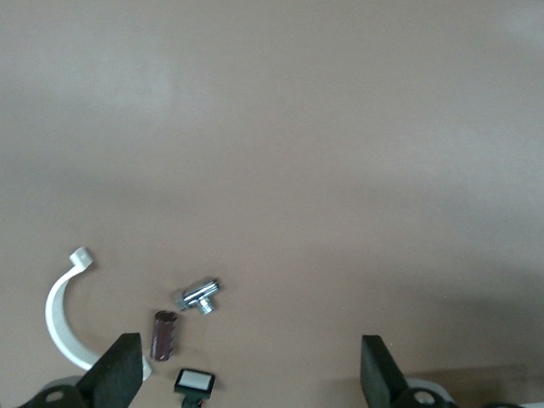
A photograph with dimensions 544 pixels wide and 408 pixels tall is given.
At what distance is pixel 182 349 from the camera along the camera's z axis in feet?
1.69

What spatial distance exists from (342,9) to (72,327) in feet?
1.79

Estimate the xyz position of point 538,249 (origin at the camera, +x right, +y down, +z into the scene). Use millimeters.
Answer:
(339, 58, 465)

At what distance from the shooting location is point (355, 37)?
43.4cm

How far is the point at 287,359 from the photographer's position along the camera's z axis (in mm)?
509

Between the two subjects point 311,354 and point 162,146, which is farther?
point 311,354

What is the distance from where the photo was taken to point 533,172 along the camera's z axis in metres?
0.45

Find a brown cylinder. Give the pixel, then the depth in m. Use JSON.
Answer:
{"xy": [163, 335], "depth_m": 0.486}

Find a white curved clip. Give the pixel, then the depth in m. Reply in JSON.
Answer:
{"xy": [61, 317], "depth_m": 0.508}

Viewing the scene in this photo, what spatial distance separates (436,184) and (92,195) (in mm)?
436

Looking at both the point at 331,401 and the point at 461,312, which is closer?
the point at 461,312

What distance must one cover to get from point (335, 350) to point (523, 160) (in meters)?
0.34

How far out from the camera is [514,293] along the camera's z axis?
1.564ft

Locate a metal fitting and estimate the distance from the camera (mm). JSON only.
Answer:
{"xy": [200, 296], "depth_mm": 481}

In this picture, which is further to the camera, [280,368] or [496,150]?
[280,368]

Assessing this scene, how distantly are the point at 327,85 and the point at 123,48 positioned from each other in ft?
0.81

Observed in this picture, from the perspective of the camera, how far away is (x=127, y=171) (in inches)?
18.65

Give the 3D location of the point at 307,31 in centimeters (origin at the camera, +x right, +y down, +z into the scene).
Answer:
(4.1, -20.0, 43.5)

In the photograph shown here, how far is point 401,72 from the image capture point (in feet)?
1.44

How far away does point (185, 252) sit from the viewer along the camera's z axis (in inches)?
19.23
